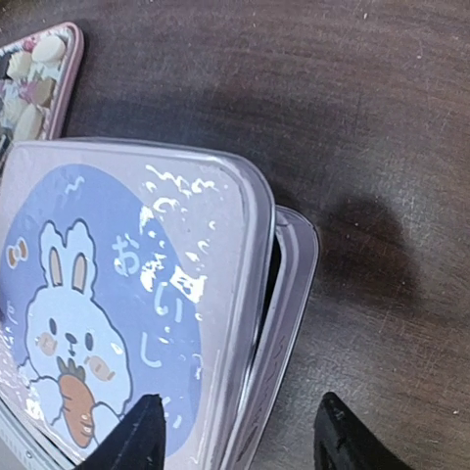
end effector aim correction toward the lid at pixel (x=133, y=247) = 42 mm left, 29 mm up
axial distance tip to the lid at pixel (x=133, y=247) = 55 mm
